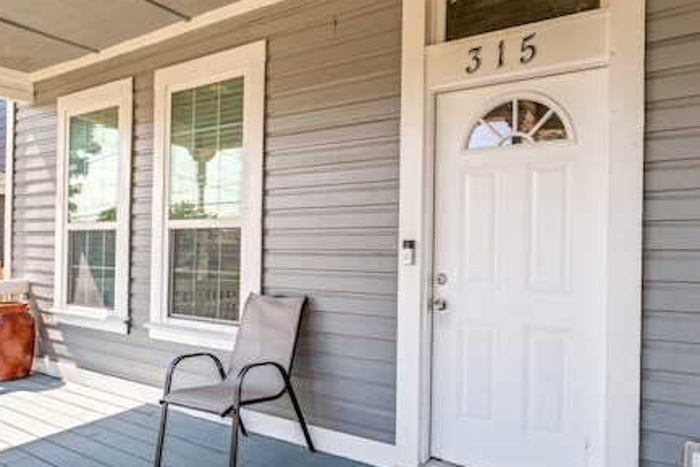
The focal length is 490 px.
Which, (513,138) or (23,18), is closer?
(513,138)

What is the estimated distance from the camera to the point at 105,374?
4231 mm

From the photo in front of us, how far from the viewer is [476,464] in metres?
2.40

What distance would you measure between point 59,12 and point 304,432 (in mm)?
3235

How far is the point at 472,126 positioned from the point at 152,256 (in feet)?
8.50

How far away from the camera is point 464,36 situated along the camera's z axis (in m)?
2.55

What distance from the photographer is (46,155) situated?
193 inches

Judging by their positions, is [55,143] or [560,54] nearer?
[560,54]

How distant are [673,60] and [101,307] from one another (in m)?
4.36

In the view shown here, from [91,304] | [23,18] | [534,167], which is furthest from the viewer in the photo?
[91,304]

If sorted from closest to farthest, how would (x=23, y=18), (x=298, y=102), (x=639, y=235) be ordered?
(x=639, y=235) → (x=298, y=102) → (x=23, y=18)

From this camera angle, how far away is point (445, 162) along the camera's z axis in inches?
100

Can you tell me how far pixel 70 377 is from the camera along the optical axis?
14.8 ft

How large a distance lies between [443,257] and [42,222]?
4.06 m

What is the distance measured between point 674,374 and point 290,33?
279 centimetres

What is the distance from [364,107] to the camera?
9.21ft

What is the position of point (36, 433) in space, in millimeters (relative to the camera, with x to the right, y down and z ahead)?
(-1923, 1248, 3268)

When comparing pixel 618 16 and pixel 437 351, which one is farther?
pixel 437 351

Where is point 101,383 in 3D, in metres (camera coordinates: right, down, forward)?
(-2.01, 1.23, 4.25)

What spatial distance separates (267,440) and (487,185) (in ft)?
6.71

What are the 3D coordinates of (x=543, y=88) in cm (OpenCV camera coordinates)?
(92, -68, 225)

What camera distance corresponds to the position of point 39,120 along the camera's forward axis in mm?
4997

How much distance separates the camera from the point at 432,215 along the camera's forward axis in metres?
2.56
